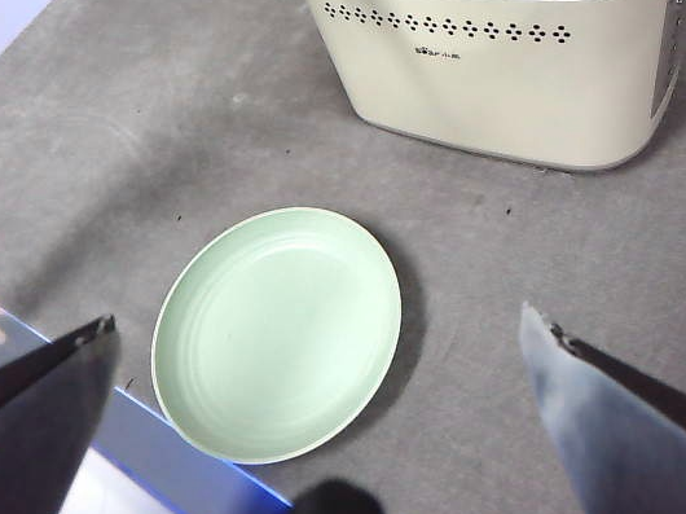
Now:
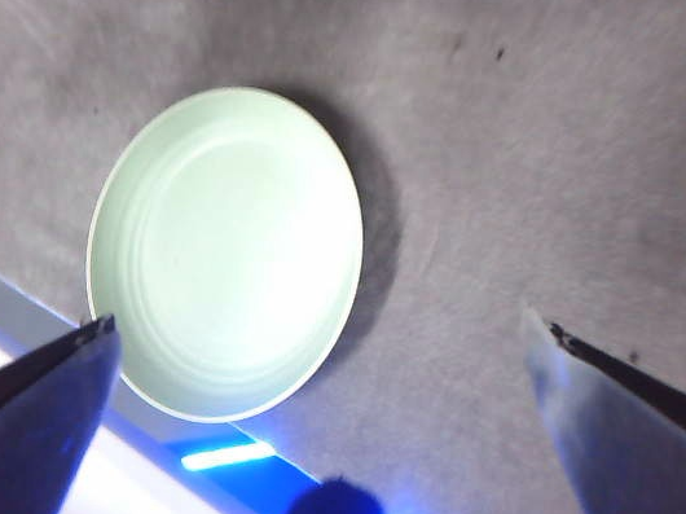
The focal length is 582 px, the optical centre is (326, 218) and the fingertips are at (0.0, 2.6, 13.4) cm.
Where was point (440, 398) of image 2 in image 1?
[450, 459]
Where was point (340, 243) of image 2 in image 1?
[379, 327]
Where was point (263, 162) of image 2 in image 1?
[319, 265]
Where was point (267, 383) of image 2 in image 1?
[295, 439]
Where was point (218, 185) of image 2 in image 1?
[277, 280]
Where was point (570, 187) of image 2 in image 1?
[557, 304]
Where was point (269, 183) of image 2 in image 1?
[322, 280]
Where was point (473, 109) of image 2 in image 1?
[487, 245]
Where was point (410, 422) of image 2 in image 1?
[423, 480]
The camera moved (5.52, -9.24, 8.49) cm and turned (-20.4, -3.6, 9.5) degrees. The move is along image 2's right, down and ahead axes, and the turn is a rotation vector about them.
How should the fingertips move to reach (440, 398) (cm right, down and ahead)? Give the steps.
Match in image 1: (450, 459)
Lens distortion: small
With the camera's turn undone = (450, 459) rotated by (20.4, 3.6, -9.5) degrees = (498, 217)
Disparity in y = 217 - 398 = -181 px
Pixels from centre = 217 - 218 = -1 px
Depth = (focal length * move down - pixels from centre * move ahead) / disparity = (582 * (-9.24) - (-1) * 8.49) / (-181) = (-5377.68 - (-8.49)) / (-181) = -5369.19 / (-181) = 29.7 cm
Right of the camera = (x - centre x) * depth / focal length = (440 - 326) * 29.7 / 582 = 5.8 cm
Down from the camera = (y - centre y) * depth / focal length = (398 - 218) * 29.7 / 582 = 9.2 cm
From the fingertips = (right, down, depth) - fingertips = (5.8, 9.2, 29.7) - (0.0, 2.6, 13.4) = (5.8, 6.6, 16.3) cm
Between the fingers? no
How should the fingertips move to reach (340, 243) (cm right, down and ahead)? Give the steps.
Match in image 1: (379, 327)
Lens distortion: small
With the camera's turn undone = (379, 327) rotated by (20.4, 3.6, -9.5) degrees = (416, 105)
Disparity in y = 105 - 243 = -138 px
Pixels from centre = 105 - 218 = -113 px
Depth = (focal length * move down - pixels from centre * move ahead) / disparity = (582 * (-9.24) - (-113) * 8.49) / (-138) = (-5377.68 - (-959.37)) / (-138) = -4418.31 / (-138) = 32.0 cm
Right of the camera = (x - centre x) * depth / focal length = (340 - 326) * 32.0 / 582 = 0.8 cm
Down from the camera = (y - centre y) * depth / focal length = (243 - 218) * 32.0 / 582 = 1.4 cm
From the fingertips = (right, down, depth) - fingertips = (0.8, 1.4, 32.0) - (0.0, 2.6, 13.4) = (0.8, -1.2, 18.6) cm
Between the fingers? no
